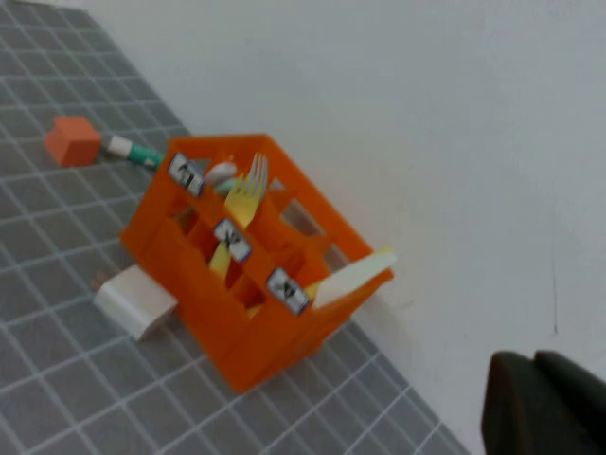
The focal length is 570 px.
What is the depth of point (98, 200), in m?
0.55
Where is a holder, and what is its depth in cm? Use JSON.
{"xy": [241, 314], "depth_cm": 46.4}
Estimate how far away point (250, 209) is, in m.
0.45
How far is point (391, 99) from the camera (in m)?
0.59
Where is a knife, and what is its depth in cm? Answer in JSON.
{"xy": [352, 277], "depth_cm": 45.0}
